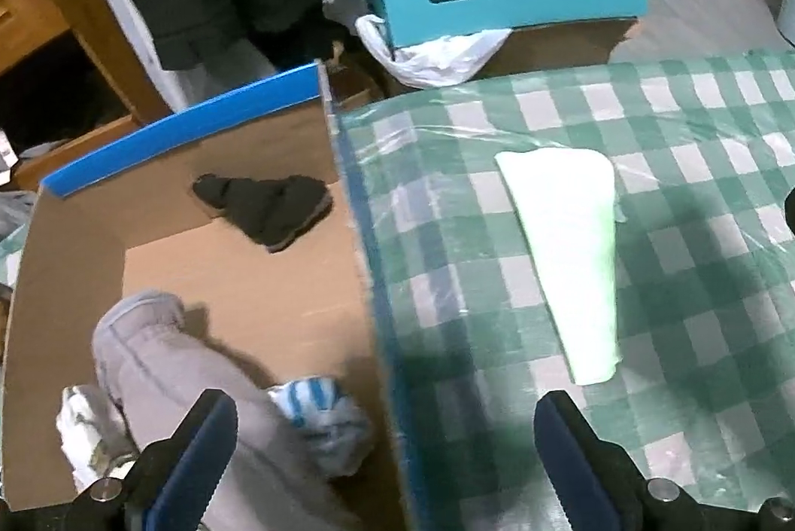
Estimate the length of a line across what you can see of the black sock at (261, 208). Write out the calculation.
Actual size ≈ 4.6 cm
Opposite edges: (261, 245), (262, 179)
Apparent size = √((262 − 261)² + (245 − 179)²) = 66 px
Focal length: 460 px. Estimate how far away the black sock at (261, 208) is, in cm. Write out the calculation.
Depth = focal length × actual size / apparent size = 460 × 4.6 / 66 = 32.1 cm
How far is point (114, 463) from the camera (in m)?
0.208
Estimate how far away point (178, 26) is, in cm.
44.7
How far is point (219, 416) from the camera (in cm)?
9.7
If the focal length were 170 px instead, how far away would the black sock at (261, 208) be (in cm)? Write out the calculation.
Depth = focal length × actual size / apparent size = 170 × 4.6 / 66 = 11.8 cm
